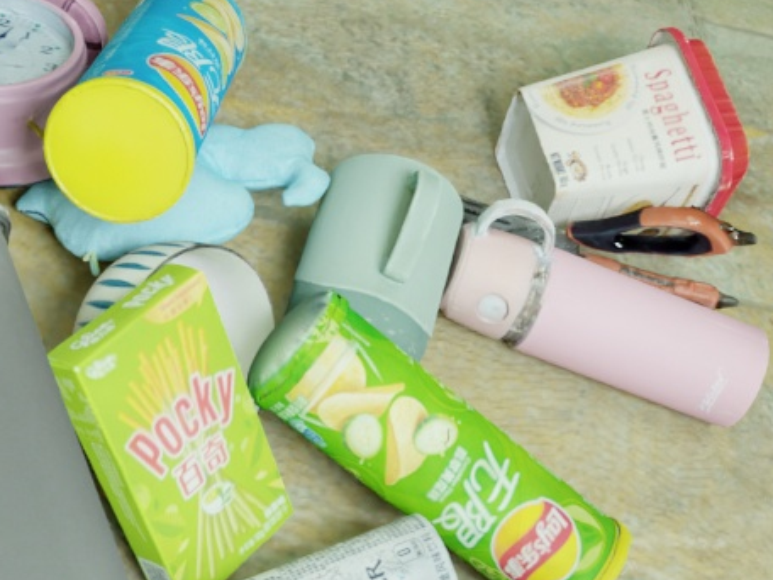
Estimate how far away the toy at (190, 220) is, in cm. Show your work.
Opposite edges: (56, 238), (314, 153)
True size across the line of sight ≈ 15.0 cm
Apparent size = √((314 - 56)² + (238 - 153)²) = 272 px
Focal length ≈ 1560 px
Distance from the camera = focal length · true size / apparent size = 1560 · 15.0 / 272 = 86.0 cm
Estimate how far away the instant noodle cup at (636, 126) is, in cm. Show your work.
Opposite edges: (494, 151), (748, 151)
True size across the line of sight ≈ 15.9 cm
Apparent size = 748 - 494 = 254 px
Distance from the camera = focal length · true size / apparent size = 1560 · 15.9 / 254 = 97.7 cm
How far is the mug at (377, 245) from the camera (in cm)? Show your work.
Opposite edges: (424, 164), (370, 324)
True size across the line of sight ≈ 9.4 cm
Apparent size = √((424 - 370)² + (324 - 164)²) = 169 px
Distance from the camera = focal length · true size / apparent size = 1560 · 9.4 / 169 = 86.8 cm
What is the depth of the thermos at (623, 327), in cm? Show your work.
Opposite edges: (459, 246), (765, 379)
True size across the line of sight ≈ 19.8 cm
Apparent size = √((765 - 459)² + (379 - 246)²) = 334 px
Distance from the camera = focal length · true size / apparent size = 1560 · 19.8 / 334 = 92.5 cm
